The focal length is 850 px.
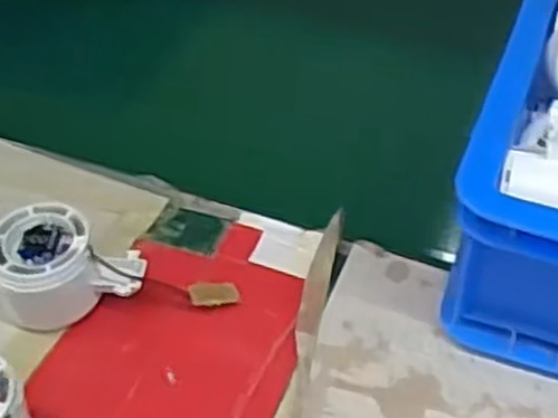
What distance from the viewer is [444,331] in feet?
1.645

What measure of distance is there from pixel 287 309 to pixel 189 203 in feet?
0.367

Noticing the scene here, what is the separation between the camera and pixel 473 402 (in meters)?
0.473

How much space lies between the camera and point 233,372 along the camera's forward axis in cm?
49.2

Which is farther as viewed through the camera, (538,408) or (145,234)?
(145,234)

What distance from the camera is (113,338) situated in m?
0.507

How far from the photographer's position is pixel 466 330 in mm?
493

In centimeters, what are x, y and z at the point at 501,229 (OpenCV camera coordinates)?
(11.1, 1.0, 42.3)

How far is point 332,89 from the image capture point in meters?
0.753

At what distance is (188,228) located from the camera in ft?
1.872

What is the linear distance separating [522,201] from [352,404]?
0.145 m

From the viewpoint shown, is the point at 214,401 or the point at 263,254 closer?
the point at 214,401

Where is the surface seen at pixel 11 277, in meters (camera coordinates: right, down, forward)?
(-0.141, 0.035, 0.471)

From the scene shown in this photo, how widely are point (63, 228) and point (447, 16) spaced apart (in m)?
0.416

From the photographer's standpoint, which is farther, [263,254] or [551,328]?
[263,254]

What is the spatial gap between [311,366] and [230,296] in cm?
6.7

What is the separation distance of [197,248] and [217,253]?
2.3 cm

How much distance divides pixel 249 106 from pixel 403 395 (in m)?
0.349

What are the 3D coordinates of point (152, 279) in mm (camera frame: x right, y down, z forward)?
(-73, 41, 513)

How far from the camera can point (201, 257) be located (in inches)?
21.27

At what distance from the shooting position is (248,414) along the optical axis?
1.555ft
